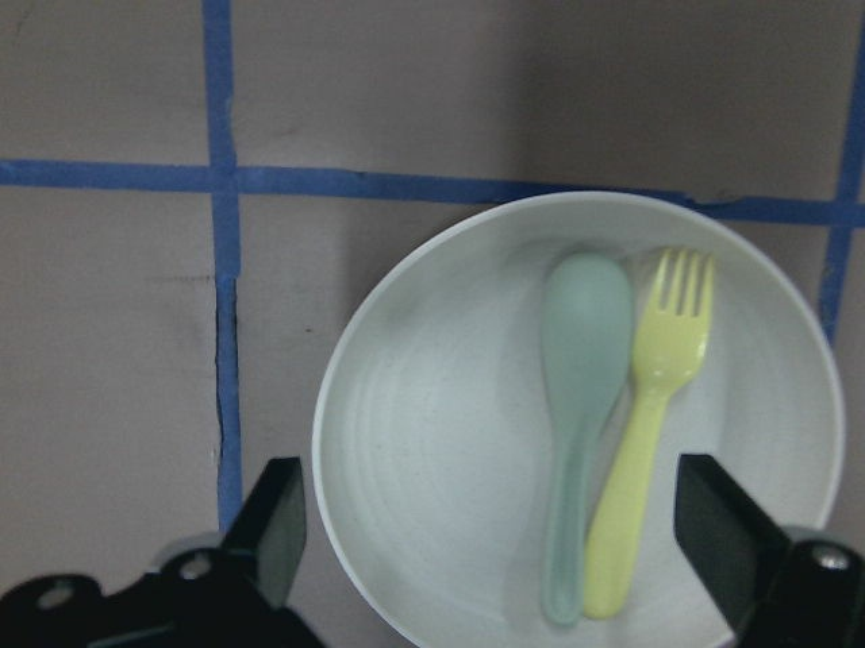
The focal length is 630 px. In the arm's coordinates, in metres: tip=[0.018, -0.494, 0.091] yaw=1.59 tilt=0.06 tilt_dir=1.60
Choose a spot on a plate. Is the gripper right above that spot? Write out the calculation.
Plate: pixel (434, 435)
Spot straight below the gripper: (463, 369)
Offset right in the image ≈ -0.012 m
Offset up in the image ≈ -0.028 m
Image right, in the arm's axes = (cos(yaw), sin(yaw)) = (cos(1.59), sin(1.59)) = (-0.019, 1.000)
Image up, in the arm's axes = (-sin(yaw), cos(yaw)) = (-1.000, -0.019)
Move = offset right * image right + offset up * image up = -0.012 * (-0.019, 1.000) + (-0.028) * (-1.000, -0.019) = (0.028, -0.011) m
New position = tip + move = (0.018, -0.494) + (0.028, -0.011) = (0.046, -0.505) m
Length of the move = sqrt(0.028^2 + (-0.011)^2) = 0.030 m
Lined up (within 0.02 m)? 0.030 >= 0.02, so no
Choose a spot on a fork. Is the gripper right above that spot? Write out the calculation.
Fork: pixel (671, 336)
Spot straight below the gripper: (463, 369)
Offset right in the image ≈ 0.076 m
Offset up in the image ≈ 0.017 m
Image right, in the arm's axes = (cos(yaw), sin(yaw)) = (cos(1.59), sin(1.59)) = (-0.019, 1.000)
Image up, in the arm's axes = (-sin(yaw), cos(yaw)) = (-1.000, -0.019)
Move = offset right * image right + offset up * image up = 0.076 * (-0.019, 1.000) + 0.017 * (-1.000, -0.019) = (-0.018, 0.076) m
New position = tip + move = (0.018, -0.494) + (-0.018, 0.076) = (0.000, -0.418) m
Length of the move = sqrt((-0.018)^2 + 0.076^2) = 0.078 m
Lined up (within 0.02 m)? 0.078 >= 0.02, so no
